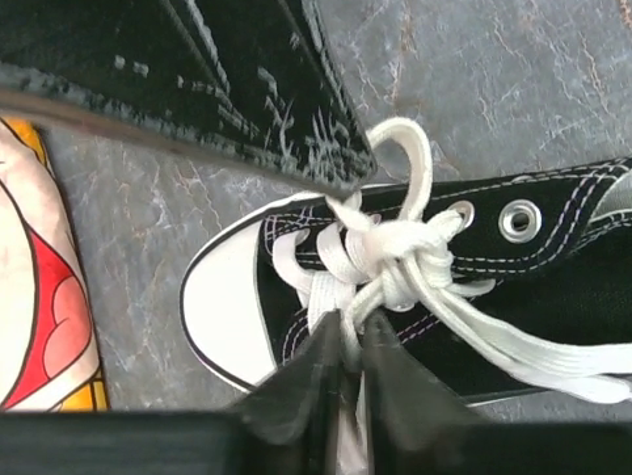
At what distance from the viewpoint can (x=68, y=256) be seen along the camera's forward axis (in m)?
0.322

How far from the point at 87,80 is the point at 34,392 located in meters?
0.271

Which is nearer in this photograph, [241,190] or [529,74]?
[529,74]

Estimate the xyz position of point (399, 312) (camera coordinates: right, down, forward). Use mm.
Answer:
(28, 25, 167)

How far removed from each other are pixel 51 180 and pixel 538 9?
0.292m

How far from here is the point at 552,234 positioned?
0.111m

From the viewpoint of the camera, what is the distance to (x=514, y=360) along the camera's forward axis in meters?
0.123

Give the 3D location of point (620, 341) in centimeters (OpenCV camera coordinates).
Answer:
(8.5, 2.9, 13.5)

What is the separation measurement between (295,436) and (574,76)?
166 millimetres

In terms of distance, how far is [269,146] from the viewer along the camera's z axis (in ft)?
0.353

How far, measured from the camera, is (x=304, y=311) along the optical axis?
0.178 m

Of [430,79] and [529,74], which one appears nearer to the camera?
[529,74]

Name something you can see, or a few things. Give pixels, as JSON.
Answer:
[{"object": "laces", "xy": [384, 263]}]

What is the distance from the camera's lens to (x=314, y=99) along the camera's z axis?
4.44 inches

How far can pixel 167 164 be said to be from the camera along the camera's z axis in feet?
0.953

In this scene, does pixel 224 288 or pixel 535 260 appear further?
pixel 224 288

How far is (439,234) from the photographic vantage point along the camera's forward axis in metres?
0.123

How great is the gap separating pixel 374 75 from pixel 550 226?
0.428ft
